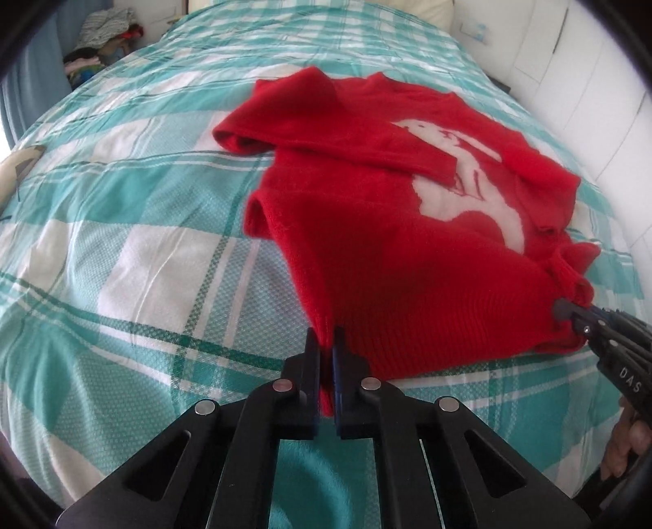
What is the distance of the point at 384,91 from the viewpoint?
0.287 meters

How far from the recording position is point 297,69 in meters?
0.301

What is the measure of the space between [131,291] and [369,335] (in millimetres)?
143

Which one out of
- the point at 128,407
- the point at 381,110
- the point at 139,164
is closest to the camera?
the point at 128,407

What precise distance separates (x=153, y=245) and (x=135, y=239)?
0.020 metres

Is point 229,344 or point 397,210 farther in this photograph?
point 397,210

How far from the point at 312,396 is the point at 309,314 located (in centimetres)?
4.1

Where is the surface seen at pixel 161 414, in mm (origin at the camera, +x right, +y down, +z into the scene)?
(-79, 71, 90)

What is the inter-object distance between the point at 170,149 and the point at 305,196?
0.596 ft

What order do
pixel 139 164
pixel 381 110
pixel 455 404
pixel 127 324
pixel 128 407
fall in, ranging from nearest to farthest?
pixel 455 404 → pixel 128 407 → pixel 127 324 → pixel 139 164 → pixel 381 110

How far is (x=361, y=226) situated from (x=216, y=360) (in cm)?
10.1

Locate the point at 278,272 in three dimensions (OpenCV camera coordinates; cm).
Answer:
(-2.5, 0.1, 14.6)

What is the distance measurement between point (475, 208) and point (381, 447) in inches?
7.83

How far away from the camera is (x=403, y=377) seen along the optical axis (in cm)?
11.5

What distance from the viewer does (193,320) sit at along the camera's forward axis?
0.397 feet

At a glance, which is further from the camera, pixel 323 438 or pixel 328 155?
pixel 328 155

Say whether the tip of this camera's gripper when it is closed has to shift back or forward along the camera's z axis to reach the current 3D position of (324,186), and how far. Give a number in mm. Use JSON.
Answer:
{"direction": "forward", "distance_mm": 42}

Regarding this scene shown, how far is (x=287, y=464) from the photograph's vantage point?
0.283ft

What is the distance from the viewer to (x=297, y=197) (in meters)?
0.128

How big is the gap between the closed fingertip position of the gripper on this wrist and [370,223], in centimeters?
6.5

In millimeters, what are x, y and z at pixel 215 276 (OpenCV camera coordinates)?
(-63, 3, 138)

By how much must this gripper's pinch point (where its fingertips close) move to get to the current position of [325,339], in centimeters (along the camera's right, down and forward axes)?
(0.2, -0.6, -2.6)

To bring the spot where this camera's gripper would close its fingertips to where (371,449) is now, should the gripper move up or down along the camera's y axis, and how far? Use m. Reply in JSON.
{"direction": "down", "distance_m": 0.050}

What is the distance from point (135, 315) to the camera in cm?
11.6

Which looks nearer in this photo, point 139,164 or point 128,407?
point 128,407

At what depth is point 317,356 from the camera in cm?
9.4

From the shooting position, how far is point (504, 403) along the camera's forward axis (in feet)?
0.353
